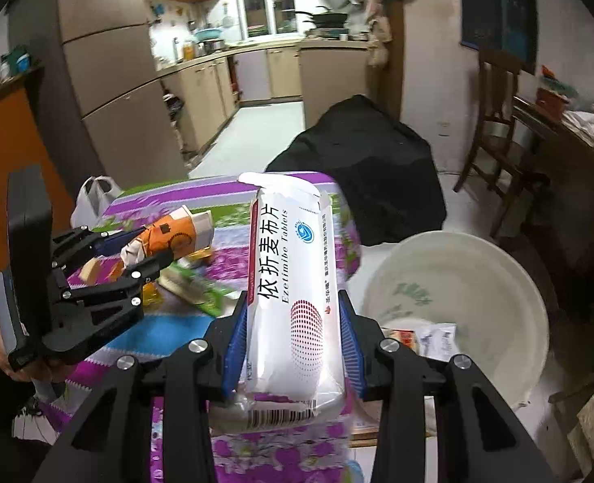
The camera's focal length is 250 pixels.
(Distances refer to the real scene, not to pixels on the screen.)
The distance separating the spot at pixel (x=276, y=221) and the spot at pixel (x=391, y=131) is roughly 1.242 metres.
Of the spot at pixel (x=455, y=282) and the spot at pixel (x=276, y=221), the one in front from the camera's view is the spot at pixel (x=276, y=221).
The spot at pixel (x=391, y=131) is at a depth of 1.116 metres.
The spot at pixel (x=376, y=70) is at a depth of 1.132 metres.
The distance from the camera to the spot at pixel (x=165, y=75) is 1.220 metres.
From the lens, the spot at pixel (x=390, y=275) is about 0.302 metres away.
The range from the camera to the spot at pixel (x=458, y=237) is 0.273 metres.
